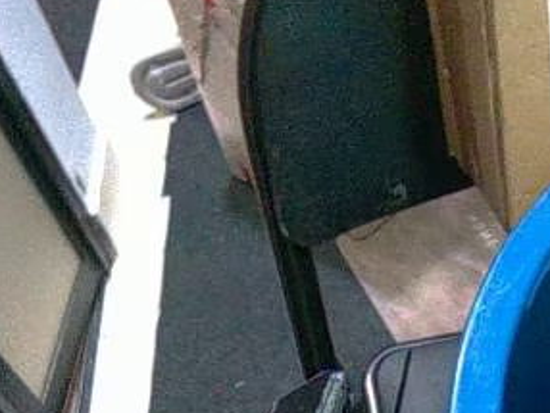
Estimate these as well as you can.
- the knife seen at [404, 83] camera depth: no knife in view
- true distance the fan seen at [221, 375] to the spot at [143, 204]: fan not visible
- black chair pixel: [337, 72]
